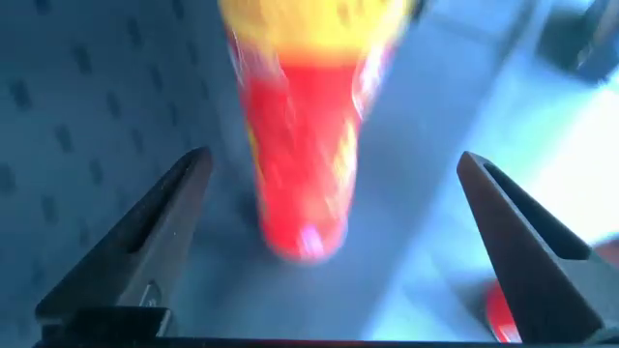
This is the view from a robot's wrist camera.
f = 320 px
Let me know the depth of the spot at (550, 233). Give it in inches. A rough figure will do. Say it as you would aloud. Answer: Three inches.
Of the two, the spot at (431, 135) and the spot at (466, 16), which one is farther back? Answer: The spot at (466, 16).
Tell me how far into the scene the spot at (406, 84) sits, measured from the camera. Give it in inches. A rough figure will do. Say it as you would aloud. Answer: Thirteen inches.
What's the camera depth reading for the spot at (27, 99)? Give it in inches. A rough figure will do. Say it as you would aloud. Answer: Five inches.
